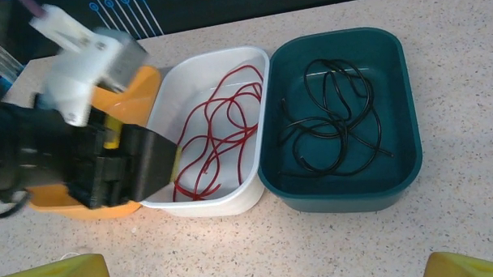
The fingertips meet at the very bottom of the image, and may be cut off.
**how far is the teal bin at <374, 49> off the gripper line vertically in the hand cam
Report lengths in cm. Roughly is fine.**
up by 1 cm

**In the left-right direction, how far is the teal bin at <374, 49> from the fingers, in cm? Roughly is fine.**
right by 15 cm

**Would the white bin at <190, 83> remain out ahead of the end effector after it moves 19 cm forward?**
yes

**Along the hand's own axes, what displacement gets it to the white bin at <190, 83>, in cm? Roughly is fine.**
left by 11 cm, down by 5 cm, forward by 42 cm

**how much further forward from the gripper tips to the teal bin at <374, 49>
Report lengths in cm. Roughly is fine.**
~37 cm

